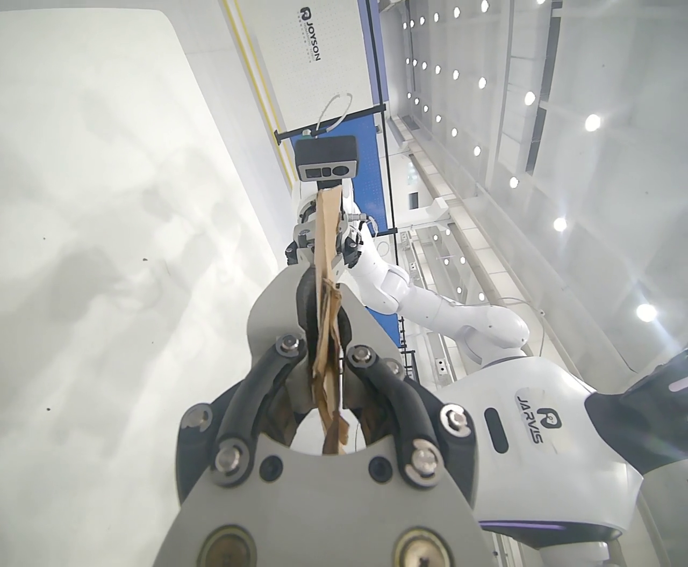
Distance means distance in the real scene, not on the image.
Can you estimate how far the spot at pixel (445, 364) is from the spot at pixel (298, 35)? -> approx 4.93 m
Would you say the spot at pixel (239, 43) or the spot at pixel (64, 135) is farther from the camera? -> The spot at pixel (239, 43), it's more distant.
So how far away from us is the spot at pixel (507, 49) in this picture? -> Roughly 3.91 m from the viewpoint.
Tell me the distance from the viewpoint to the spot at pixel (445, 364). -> Close to 4.54 m.
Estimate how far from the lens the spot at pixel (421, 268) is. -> Its depth is about 6.37 m.
